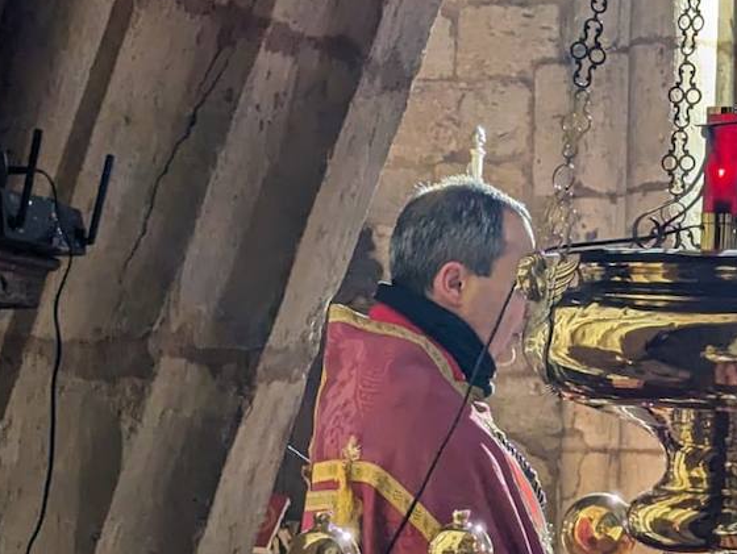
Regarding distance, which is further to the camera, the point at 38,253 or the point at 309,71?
the point at 309,71

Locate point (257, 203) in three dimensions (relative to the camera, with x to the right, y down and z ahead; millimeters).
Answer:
(-127, -84, 2627)

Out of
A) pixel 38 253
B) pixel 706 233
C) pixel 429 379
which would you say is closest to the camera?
pixel 38 253

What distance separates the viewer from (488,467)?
10.7 feet

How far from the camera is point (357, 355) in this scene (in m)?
3.32

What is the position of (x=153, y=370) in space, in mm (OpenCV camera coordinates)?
(-236, 103, 2525)

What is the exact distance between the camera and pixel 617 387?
2.50 m

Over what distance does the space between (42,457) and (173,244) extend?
0.29 meters

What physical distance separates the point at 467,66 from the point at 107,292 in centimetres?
365

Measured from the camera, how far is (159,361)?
2529 mm

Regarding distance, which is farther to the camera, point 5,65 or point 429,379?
point 429,379

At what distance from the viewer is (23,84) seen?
90.5 inches

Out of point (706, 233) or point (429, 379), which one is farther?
point (429, 379)

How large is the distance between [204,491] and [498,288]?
0.90 m

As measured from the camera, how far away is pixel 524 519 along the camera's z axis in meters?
3.26

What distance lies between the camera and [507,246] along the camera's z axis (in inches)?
133

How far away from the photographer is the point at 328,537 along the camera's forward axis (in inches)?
90.5

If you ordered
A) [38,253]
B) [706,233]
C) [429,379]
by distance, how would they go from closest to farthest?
[38,253] → [706,233] → [429,379]

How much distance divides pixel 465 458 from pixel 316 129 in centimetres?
76

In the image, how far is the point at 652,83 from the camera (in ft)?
18.9

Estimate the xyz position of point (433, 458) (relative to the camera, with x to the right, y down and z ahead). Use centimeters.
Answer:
(9, 26, 319)

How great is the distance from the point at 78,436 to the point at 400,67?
62cm

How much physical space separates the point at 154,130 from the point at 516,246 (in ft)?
3.35
